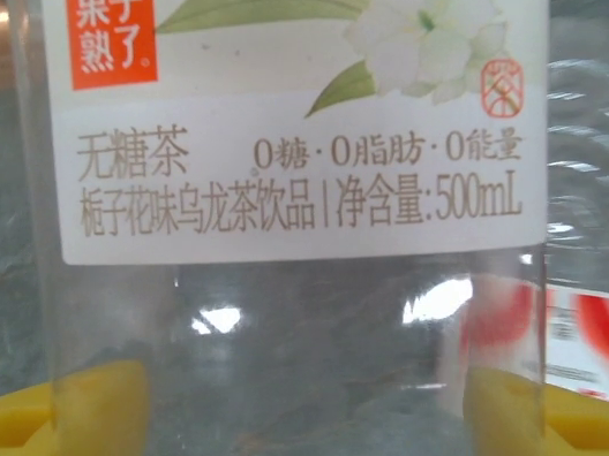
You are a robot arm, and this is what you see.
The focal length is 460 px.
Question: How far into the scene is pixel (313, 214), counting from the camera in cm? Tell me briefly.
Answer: Looks like 5.8 centimetres.

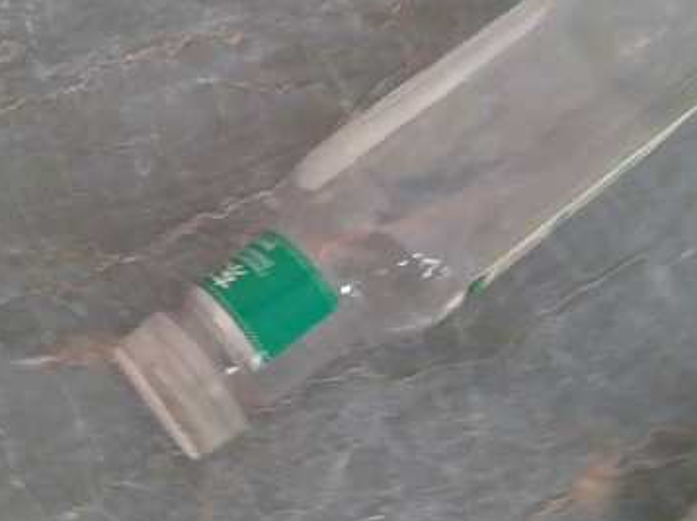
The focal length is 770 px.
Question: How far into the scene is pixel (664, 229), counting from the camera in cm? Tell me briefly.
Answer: Looks like 29.8 centimetres.

